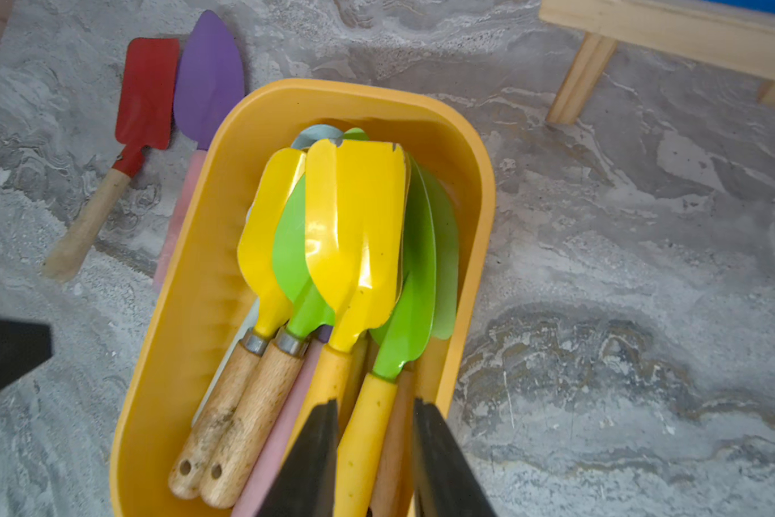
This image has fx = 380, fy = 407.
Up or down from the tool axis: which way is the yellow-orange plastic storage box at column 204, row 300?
down

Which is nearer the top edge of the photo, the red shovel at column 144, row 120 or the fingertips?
the red shovel at column 144, row 120

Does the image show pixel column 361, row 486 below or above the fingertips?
below

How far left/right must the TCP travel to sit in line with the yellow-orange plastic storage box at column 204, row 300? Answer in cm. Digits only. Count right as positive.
-10.9

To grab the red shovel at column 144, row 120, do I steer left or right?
left

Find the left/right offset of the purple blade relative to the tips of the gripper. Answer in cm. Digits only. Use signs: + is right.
-14.1

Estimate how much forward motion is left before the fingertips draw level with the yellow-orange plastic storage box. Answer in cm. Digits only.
12.4

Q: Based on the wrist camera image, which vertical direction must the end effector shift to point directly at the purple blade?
up

